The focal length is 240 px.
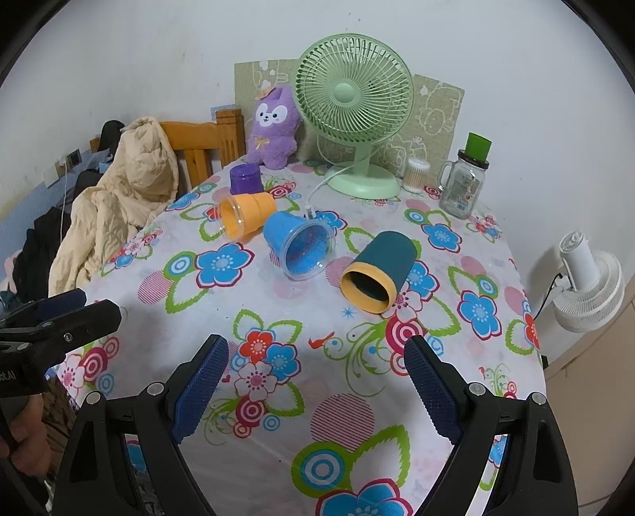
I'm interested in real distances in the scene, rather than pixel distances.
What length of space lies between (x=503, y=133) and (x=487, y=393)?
2.147ft

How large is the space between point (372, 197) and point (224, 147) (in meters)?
0.461

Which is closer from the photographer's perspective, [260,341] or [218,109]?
[260,341]

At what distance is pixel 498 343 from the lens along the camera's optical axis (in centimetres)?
25.0

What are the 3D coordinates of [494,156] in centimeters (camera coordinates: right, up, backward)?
(45.7, 29.3, -45.0)

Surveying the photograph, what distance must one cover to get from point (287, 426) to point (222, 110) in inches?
28.78

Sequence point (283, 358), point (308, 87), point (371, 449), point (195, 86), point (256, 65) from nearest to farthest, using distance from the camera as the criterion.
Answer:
point (371, 449) → point (283, 358) → point (308, 87) → point (256, 65) → point (195, 86)

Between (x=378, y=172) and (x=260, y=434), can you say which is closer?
(x=260, y=434)

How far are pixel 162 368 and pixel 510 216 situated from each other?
2.756ft

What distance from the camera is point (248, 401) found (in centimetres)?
20.2

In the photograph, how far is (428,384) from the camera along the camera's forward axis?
84mm

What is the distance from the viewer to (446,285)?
1.051 ft

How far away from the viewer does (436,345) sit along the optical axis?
252mm

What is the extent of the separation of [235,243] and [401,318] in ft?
0.849

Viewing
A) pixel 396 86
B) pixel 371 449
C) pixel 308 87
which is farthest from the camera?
pixel 308 87

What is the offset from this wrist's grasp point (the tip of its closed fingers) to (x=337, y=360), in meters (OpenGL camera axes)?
(0.022, -0.054, -0.110)

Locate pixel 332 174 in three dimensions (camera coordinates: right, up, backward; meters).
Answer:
(0.038, 0.211, -0.503)

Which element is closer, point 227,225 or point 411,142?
point 227,225

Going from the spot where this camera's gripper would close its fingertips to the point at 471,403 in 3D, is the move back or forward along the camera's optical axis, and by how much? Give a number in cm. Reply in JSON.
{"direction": "back", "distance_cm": 6.8}

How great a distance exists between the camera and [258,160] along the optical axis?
570 millimetres

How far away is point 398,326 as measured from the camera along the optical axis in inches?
10.63

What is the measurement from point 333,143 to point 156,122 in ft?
2.002

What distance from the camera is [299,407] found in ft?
0.664

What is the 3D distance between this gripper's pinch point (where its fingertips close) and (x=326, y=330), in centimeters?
13.8

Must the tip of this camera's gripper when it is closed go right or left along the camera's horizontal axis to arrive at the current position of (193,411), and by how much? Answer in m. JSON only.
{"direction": "left", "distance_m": 0.046}

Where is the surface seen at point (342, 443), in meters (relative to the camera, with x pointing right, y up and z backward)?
(0.024, -0.154, -0.178)

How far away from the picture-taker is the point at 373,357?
0.242 meters
